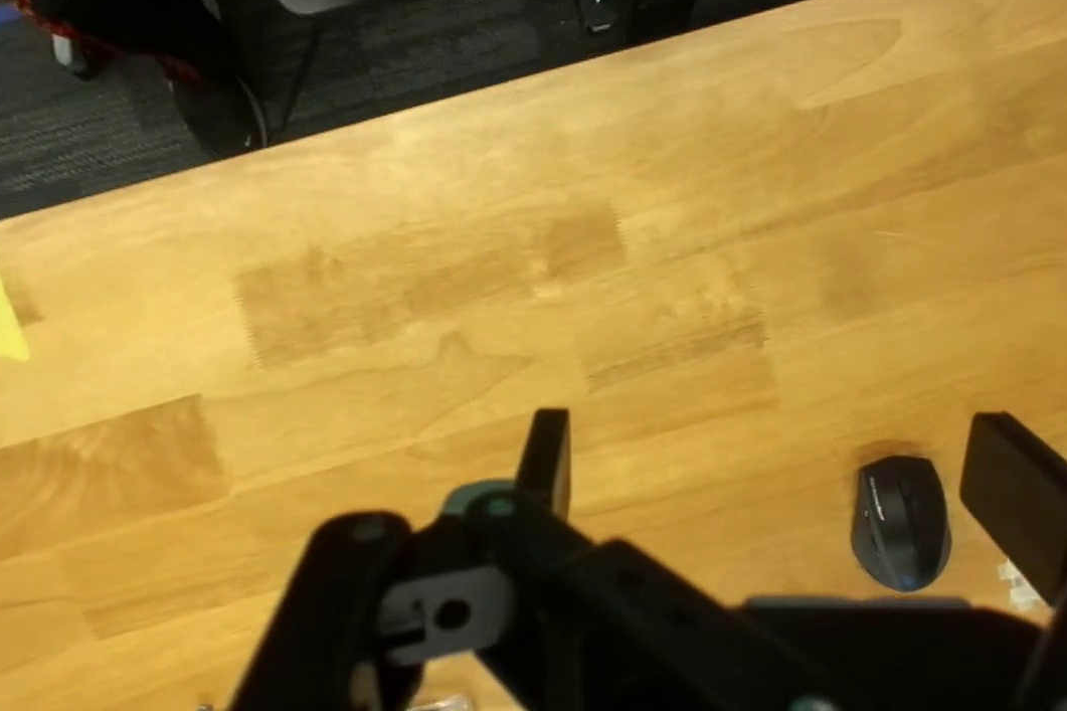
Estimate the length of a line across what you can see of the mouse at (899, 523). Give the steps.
Real span ≈ 6.6 cm
Edges: (852, 523), (948, 523)
Span in pixels = 948 − 852 = 96 px
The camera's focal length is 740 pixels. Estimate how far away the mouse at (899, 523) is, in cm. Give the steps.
Depth = focal length × real span ÷ span in pixels = 740 × 6.6 ÷ 96 = 50.9 cm
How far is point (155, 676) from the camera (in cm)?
55.2
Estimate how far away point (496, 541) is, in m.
0.107
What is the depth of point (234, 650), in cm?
55.2
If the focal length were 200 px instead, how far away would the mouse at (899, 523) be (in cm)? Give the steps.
Depth = focal length × real span ÷ span in pixels = 200 × 6.6 ÷ 96 = 13.8 cm
